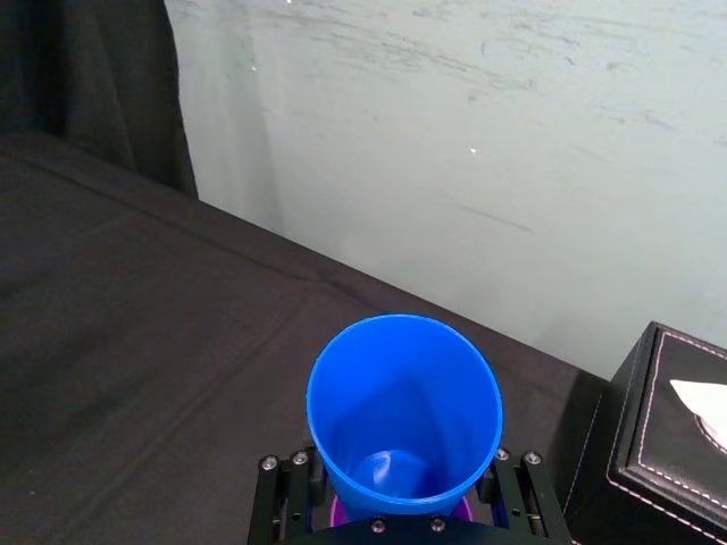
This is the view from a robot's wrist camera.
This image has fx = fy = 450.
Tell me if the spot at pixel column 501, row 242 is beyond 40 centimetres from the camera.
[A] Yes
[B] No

[A] Yes

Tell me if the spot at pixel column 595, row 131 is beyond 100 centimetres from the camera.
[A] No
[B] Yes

[A] No

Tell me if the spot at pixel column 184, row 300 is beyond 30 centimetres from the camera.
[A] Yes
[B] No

[A] Yes

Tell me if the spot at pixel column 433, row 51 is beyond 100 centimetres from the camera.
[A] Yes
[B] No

[B] No

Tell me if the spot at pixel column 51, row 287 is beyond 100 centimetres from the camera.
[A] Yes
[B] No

[B] No

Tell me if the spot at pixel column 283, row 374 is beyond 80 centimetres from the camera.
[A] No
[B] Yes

[A] No

